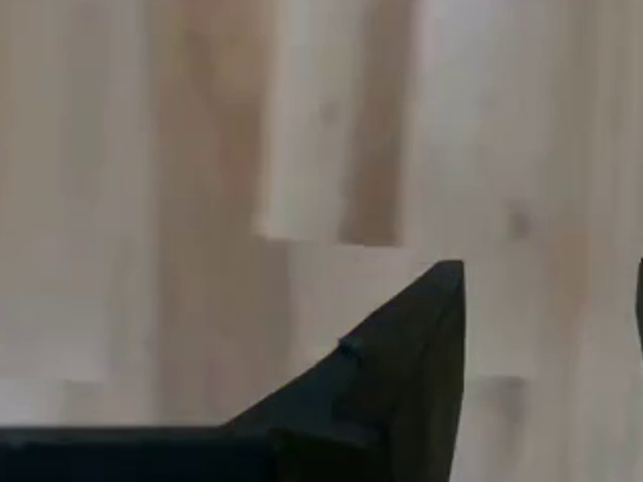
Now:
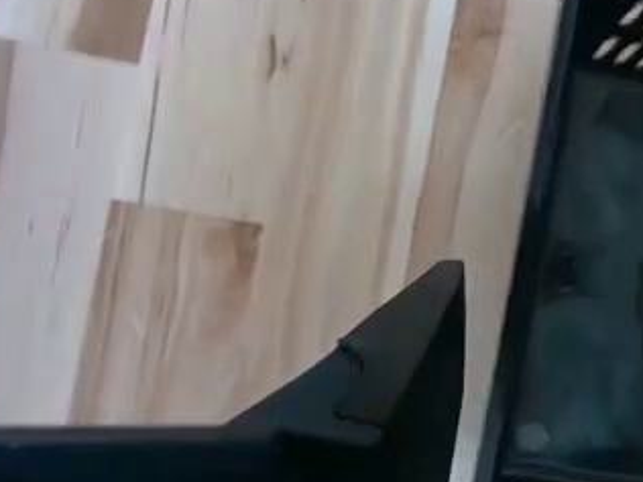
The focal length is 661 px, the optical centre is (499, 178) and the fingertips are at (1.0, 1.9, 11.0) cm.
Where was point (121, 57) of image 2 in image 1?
[387, 244]
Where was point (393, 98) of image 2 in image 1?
[628, 245]
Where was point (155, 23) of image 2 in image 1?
[411, 206]
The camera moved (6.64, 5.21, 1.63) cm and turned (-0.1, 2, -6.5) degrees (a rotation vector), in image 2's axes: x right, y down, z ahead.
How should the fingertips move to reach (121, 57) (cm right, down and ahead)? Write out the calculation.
Same point in image 1: (387, 244)
Lens distortion: small
Without the rotation = (387, 244) rotated by (0.1, -2, 6.5) degrees = (356, 229)
Shift in x = 356 - 121 = 235 px
Pixels from centre = 356 - 499 = -143 px
Depth = (focal length × move right - pixels from centre × move ahead) / shift = (661 × 6.64 - (-143) × 1.63) / 235 = (4389.04 - (-233.09)) / 235 = 4622.13 / 235 = 19.7 cm
Right of the camera = (x - centre x) × depth / focal length = (121 - 499) × 19.7 / 661 = -11.3 cm
Down from the camera = (y - centre y) × depth / focal length = (57 - 178) × 19.7 / 661 = -3.6 cm
Offset = (right, down, depth) - fingertips = (-11.3, -3.6, 19.7) - (1.0, 1.9, 11.0) = (-12.3, -5.5, 8.7) cm
Between the fingers? no
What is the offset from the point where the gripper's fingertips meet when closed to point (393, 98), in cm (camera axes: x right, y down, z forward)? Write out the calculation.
Same point in image 1: (628, 245)
Lens distortion: small
Without the rotation = (628, 245) rotated by (0.1, -2, 6.5) degrees = (596, 256)
Shift in x = 596 - 393 = 203 px
Pixels from centre = 596 - 499 = 97 px
Depth = (focal length × move right - pixels from centre × move ahead) / shift = (661 × 6.64 - 97 × 1.63) / 203 = (4389.04 - 158.11) / 203 = 4230.93 / 203 = 20.8 cm
Right of the camera = (x - centre x) × depth / focal length = (393 - 499) × 20.8 / 661 = -3.3 cm
Down from the camera = (y - centre y) × depth / focal length = (98 - 178) × 20.8 / 661 = -2.5 cm
Offset = (right, down, depth) - fingertips = (-3.3, -2.5, 20.8) - (1.0, 1.9, 11.0) = (-4.3, -4.4, 9.8) cm
Between the fingers? no
